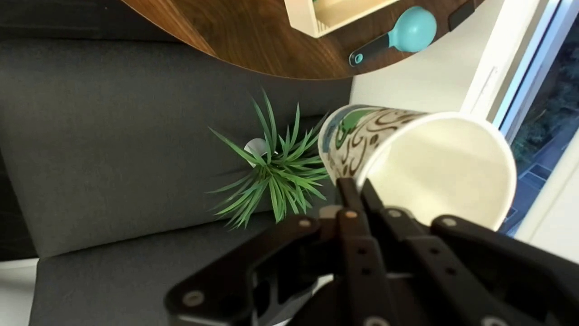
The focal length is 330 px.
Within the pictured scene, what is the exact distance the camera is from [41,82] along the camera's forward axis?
0.89m

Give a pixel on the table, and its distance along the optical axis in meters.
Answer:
(253, 38), 0.390 meters

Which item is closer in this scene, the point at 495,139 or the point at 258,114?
the point at 495,139

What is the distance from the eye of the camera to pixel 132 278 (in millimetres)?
1173

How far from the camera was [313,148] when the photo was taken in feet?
3.88

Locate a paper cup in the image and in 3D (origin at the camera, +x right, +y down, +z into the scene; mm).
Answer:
(429,163), at (89, 0, 213)

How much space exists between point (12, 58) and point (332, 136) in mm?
1032

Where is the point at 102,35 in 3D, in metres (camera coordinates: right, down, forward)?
(-0.622, -0.423, 1.096)

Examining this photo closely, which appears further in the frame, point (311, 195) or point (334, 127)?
point (311, 195)

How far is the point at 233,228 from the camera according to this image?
4.503 ft

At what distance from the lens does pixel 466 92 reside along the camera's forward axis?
694mm

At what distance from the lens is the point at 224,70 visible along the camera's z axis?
3.525 ft

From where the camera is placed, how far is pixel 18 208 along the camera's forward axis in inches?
53.18

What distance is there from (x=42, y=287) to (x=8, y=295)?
42.2cm

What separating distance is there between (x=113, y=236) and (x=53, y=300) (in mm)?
256

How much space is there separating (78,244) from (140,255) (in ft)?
0.68

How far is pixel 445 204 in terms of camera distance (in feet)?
0.67

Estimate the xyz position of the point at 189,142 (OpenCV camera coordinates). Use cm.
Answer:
(-35.3, -7.3, 114.4)

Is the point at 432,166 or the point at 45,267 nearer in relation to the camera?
the point at 432,166
